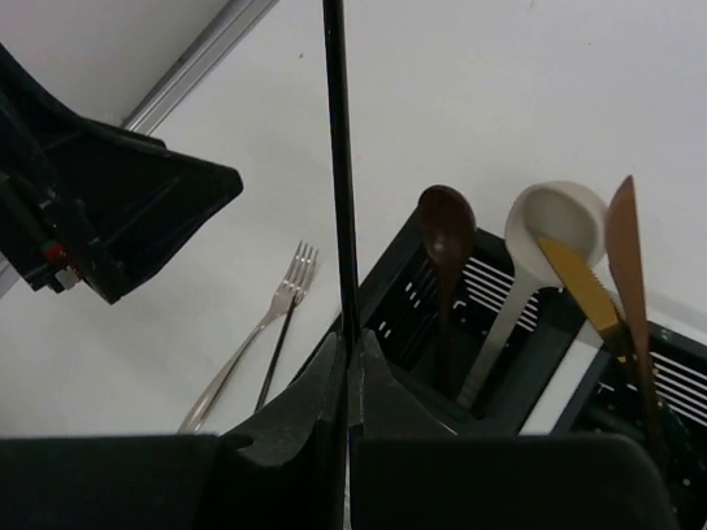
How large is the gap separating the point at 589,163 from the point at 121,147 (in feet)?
1.159

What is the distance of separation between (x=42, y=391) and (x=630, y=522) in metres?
0.545

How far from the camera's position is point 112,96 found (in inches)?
26.64

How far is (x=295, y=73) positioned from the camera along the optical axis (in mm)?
566

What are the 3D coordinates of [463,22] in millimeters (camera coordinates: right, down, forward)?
(113, -249, 526)

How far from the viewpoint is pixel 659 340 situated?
8.63 inches

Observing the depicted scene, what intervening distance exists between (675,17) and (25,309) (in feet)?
2.229

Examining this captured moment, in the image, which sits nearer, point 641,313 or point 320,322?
point 641,313

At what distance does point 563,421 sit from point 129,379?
1.213 feet

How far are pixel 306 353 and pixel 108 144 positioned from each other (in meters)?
0.248

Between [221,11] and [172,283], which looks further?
[221,11]

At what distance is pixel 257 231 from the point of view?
48.1 centimetres

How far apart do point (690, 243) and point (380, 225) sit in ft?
0.777

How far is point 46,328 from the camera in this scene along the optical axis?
1.660ft

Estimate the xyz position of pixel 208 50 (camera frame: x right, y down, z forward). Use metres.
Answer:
(-0.181, -0.269, 0.652)

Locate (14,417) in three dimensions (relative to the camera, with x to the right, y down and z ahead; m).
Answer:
(-0.306, 0.138, 0.469)

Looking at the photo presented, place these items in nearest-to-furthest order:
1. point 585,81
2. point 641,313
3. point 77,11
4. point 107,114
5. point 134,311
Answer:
point 641,313
point 585,81
point 134,311
point 77,11
point 107,114

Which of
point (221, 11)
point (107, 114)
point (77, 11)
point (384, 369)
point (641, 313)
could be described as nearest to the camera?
point (384, 369)

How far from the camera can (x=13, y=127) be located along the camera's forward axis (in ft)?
0.534

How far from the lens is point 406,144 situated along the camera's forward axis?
47.5 centimetres

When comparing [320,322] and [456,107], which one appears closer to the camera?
[320,322]

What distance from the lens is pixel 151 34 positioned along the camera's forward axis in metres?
0.680

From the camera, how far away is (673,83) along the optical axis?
42.1 cm
